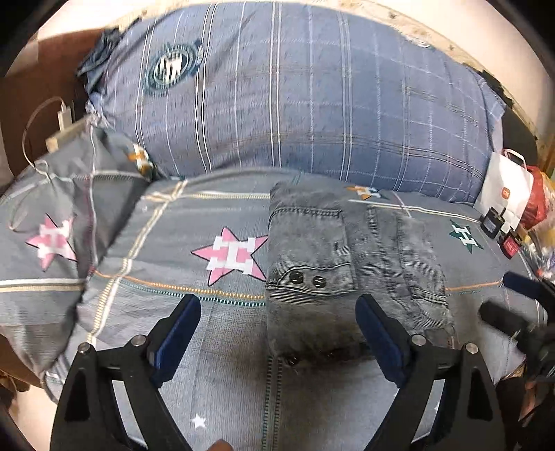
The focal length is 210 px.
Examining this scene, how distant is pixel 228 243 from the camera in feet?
0.982

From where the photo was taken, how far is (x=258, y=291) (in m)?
0.249

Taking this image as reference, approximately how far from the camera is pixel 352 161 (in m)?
0.433

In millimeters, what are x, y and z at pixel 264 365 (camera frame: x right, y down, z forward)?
(-12, 131, 190)

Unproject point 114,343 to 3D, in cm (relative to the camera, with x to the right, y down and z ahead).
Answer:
(-19.6, 12.8, 17.9)

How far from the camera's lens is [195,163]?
0.429 m

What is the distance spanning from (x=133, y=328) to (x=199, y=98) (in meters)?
0.428

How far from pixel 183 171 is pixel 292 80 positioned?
312 mm

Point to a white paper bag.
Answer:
(506, 189)

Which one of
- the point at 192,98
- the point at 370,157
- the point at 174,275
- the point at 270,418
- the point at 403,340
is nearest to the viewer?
the point at 403,340

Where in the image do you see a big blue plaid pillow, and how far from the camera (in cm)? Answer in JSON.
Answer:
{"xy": [295, 94], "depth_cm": 35.8}

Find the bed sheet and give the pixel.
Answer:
(198, 334)

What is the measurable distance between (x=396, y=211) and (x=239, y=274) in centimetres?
31.6

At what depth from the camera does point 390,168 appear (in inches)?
17.19

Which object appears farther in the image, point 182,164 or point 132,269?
point 182,164

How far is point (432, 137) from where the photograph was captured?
1.249 ft

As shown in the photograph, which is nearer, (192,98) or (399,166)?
(192,98)

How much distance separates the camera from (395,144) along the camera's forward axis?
1.318 ft

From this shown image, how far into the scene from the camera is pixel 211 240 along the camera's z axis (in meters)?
0.302

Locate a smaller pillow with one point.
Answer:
(52, 243)

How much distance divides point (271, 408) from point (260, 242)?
0.215 metres
